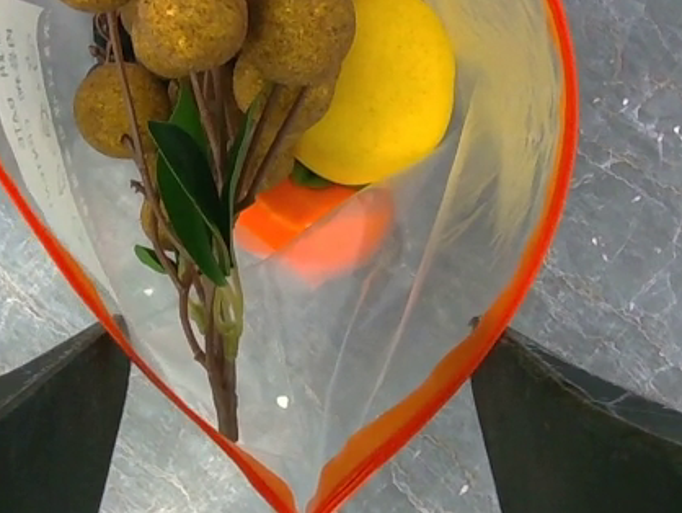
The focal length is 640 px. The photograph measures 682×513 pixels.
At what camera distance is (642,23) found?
357mm

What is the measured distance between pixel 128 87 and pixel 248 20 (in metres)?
0.03

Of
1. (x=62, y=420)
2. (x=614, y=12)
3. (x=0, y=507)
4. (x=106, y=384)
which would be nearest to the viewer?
(x=0, y=507)

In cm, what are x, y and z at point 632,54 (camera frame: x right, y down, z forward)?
(16.0, -11.1, 35.7)

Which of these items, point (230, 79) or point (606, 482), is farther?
point (230, 79)

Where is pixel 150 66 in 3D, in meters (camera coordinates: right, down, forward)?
(-0.038, -0.038, 0.126)

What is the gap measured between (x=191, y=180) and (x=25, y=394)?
57 mm

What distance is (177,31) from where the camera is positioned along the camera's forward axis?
0.386 feet

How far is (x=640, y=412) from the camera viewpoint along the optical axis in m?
0.09

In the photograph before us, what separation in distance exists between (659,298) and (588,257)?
0.04 meters

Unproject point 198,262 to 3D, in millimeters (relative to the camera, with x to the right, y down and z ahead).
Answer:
(-32, 1, 142)

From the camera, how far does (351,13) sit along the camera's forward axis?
0.453 ft

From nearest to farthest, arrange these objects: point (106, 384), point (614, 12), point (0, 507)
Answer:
point (0, 507)
point (106, 384)
point (614, 12)

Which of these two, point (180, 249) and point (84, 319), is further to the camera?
point (84, 319)

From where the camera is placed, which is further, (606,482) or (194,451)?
(194,451)

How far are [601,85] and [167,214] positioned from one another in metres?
0.29

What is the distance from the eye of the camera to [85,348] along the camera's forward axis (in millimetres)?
119

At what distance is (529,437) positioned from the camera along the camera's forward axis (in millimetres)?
115

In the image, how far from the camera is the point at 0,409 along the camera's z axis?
3.48 inches

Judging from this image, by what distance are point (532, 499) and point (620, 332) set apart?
0.890 ft

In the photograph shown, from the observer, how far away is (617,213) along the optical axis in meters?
0.36

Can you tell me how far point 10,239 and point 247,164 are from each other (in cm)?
27.1

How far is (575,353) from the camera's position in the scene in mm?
357
